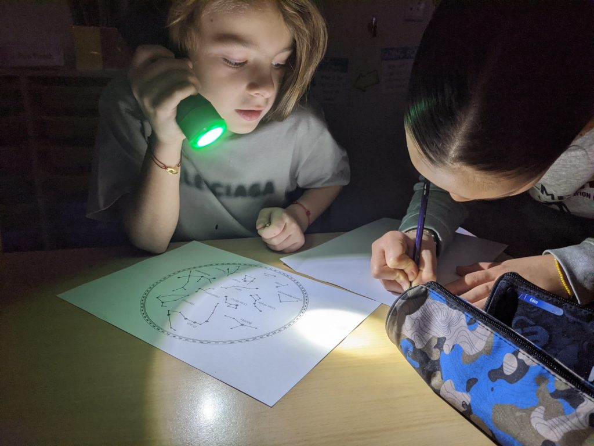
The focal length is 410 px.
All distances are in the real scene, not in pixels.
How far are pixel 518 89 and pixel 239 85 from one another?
0.37 m

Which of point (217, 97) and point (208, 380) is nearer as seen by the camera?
point (208, 380)

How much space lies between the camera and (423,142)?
1.42 feet

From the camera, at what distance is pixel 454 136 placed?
384 mm

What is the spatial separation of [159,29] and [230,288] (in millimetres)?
366

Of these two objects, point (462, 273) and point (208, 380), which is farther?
point (462, 273)

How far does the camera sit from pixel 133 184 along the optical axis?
0.64 m

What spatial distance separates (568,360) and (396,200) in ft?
1.47

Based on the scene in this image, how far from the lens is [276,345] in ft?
1.50

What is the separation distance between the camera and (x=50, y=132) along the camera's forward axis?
0.59 metres

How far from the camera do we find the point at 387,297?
57 cm

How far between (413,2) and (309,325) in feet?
1.71

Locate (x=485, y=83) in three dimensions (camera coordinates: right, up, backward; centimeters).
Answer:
(16, 12, -35)

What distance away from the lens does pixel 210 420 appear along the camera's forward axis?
0.36m

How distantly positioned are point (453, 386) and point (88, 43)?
61cm

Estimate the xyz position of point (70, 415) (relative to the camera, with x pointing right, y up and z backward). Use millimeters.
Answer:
(-198, -168, -356)

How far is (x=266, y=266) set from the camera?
0.65 m

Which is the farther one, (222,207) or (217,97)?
(222,207)

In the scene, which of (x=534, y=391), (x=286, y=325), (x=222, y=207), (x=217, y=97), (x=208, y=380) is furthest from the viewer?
(x=222, y=207)

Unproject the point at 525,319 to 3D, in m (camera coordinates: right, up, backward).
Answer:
(0.25, -0.10, -0.44)

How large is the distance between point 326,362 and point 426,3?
0.55m

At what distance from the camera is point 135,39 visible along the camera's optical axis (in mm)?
558

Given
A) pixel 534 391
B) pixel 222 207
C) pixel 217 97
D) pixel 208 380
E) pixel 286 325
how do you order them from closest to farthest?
pixel 534 391, pixel 208 380, pixel 286 325, pixel 217 97, pixel 222 207
